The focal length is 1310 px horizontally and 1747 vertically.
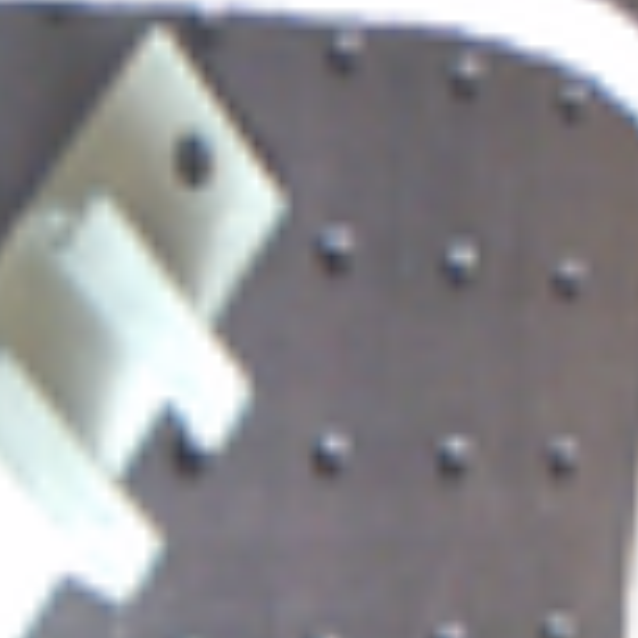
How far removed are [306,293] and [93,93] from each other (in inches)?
1.68

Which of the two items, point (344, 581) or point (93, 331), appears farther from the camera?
point (344, 581)

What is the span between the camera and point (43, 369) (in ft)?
0.61

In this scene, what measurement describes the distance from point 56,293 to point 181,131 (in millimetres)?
28

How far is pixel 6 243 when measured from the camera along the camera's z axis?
18.5 centimetres

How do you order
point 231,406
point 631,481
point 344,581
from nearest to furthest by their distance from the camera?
point 231,406 < point 344,581 < point 631,481

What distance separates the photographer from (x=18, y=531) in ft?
0.60

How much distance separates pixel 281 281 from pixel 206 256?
15 millimetres

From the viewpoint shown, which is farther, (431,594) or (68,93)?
(431,594)

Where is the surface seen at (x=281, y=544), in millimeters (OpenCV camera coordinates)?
(-6, 27, 209)

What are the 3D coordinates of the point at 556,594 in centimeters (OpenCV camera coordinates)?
(4.4, 3.8, 23.8)

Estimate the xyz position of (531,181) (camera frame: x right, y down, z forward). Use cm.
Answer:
(3.8, -1.9, 23.5)

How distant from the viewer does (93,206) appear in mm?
164

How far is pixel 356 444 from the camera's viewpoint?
21.6 centimetres

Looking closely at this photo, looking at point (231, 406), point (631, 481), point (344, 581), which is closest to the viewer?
point (231, 406)

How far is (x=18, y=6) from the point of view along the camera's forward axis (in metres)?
0.19

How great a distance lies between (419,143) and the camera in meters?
0.22

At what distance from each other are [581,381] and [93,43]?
103 mm

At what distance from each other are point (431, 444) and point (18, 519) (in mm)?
74

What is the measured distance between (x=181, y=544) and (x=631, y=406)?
9.5 cm

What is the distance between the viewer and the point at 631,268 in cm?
24.7

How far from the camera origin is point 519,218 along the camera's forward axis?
0.765ft

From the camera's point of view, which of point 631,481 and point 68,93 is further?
point 631,481
